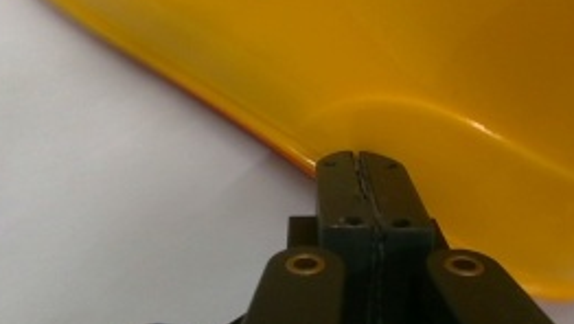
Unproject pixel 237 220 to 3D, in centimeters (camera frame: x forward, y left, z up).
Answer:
(11.7, 1.2, -1.4)

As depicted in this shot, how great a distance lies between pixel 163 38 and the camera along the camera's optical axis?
0.135 m

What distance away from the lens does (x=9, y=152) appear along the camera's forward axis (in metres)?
0.116

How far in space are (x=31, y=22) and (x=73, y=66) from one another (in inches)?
0.70

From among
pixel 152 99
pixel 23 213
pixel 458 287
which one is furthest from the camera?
pixel 152 99

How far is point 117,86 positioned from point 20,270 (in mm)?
52

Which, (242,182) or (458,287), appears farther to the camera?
(242,182)

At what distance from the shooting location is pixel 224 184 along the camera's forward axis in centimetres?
12.2

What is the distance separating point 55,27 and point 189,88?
40 millimetres

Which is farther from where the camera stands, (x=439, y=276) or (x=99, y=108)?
(x=99, y=108)

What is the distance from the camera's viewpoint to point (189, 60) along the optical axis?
0.134 m

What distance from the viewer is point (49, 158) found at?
117 mm

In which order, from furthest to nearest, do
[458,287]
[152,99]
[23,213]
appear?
1. [152,99]
2. [23,213]
3. [458,287]

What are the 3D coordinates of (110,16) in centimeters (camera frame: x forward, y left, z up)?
(13.8, 4.8, 4.0)

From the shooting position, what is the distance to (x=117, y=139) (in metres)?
0.122

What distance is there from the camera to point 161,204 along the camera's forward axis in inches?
4.55

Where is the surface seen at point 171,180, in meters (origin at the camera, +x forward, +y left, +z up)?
(0.119, 0.028, -0.005)

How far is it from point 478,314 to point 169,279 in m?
0.070

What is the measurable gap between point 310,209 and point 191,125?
0.136 ft

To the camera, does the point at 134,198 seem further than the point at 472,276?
Yes

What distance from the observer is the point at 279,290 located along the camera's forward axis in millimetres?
69

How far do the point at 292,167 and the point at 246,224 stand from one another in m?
0.018

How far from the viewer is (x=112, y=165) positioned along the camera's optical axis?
0.119 m
